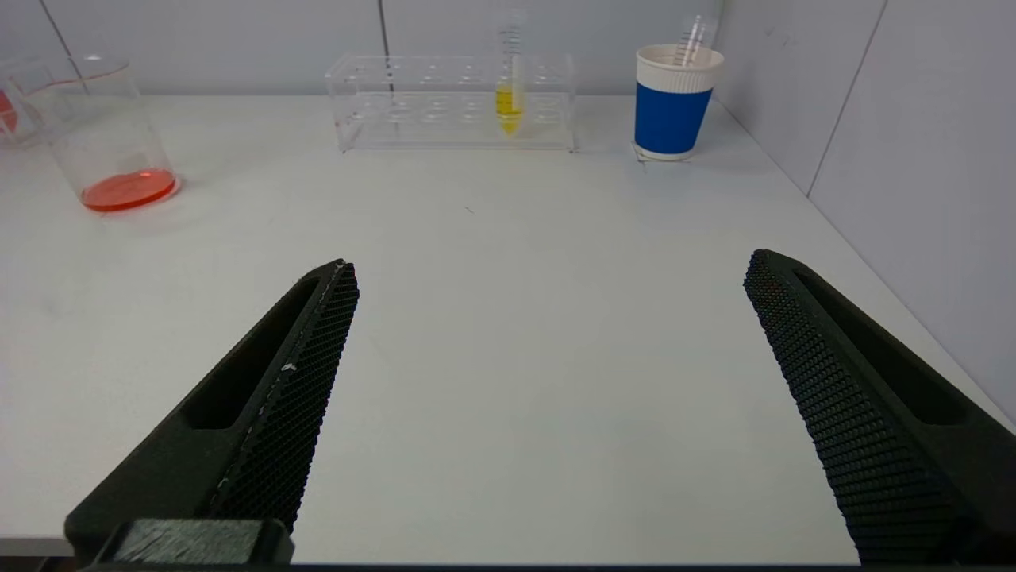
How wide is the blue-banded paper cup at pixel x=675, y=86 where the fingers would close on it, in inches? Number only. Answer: 2.5
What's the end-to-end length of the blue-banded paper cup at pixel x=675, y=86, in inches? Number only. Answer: 3.6
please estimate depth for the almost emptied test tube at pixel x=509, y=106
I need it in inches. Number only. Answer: 19.6
